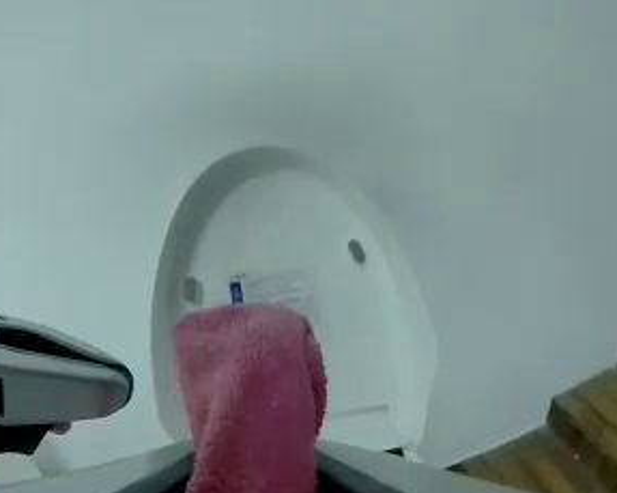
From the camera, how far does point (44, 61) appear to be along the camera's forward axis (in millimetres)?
413

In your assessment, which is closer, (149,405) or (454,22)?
(454,22)

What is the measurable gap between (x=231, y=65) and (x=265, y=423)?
547 millimetres

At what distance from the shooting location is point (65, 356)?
154 millimetres

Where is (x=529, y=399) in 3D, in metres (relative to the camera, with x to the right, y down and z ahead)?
(0.684, 0.436, 0.842)

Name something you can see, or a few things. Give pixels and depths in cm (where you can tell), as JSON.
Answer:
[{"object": "cloth", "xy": [250, 474]}, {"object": "lid", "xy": [299, 280], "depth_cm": 51.3}]

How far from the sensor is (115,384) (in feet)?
0.457

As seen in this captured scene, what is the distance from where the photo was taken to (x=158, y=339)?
16.63 inches

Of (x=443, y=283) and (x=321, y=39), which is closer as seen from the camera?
(x=321, y=39)

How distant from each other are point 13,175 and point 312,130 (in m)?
0.543

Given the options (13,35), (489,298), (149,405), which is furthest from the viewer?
(489,298)

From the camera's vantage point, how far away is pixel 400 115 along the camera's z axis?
22.08 inches

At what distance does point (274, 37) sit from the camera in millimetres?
490

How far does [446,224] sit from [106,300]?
66.3cm

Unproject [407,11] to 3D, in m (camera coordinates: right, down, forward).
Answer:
(0.186, -0.417, 0.521)

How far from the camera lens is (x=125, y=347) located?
54.1cm

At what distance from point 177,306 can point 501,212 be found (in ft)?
2.151

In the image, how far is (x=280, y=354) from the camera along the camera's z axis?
83 mm
